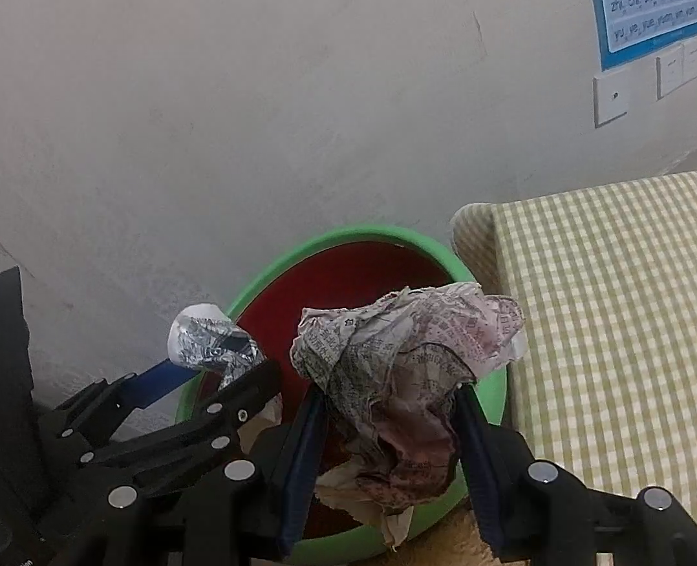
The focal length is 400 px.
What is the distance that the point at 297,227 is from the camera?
0.477 metres

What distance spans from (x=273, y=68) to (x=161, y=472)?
14.05 inches

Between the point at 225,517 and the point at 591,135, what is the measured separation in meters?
0.665

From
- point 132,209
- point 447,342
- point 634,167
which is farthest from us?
point 634,167

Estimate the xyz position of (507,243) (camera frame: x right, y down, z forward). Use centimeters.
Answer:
(11.6, -3.0, 27.4)

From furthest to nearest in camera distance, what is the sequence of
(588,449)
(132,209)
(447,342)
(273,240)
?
(273,240) → (132,209) → (588,449) → (447,342)

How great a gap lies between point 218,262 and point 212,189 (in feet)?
0.325

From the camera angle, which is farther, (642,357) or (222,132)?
(222,132)

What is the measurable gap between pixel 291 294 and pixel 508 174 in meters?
0.364

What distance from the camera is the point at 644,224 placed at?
22.4 centimetres

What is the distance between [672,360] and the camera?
0.171 meters

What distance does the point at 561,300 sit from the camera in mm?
226

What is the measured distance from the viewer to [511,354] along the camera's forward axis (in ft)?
0.369

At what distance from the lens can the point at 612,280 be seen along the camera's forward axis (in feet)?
0.715

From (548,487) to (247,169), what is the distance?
16.12 inches

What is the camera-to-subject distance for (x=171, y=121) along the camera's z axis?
345mm

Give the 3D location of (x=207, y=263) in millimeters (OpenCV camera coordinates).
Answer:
(-174, -25, 469)

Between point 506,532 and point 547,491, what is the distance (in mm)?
12

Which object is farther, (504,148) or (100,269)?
(504,148)

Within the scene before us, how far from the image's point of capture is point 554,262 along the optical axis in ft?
0.806

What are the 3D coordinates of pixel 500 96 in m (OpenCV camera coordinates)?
(0.184, -0.236, 0.431)

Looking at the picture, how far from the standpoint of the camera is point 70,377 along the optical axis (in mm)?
503

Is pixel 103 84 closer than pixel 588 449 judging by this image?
No
